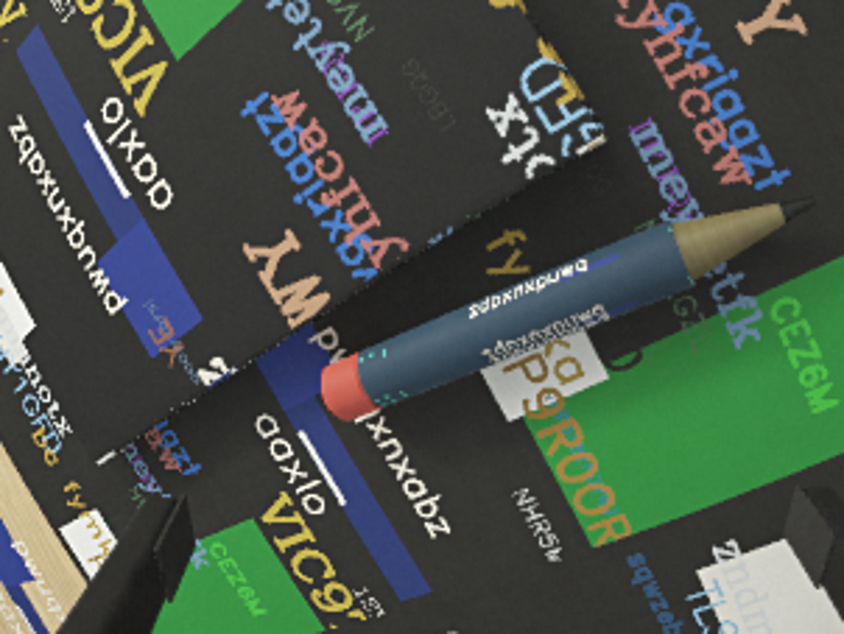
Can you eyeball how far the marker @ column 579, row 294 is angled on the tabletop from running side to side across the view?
28 deg
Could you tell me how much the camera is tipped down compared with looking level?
65 deg
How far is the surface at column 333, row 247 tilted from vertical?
90 deg
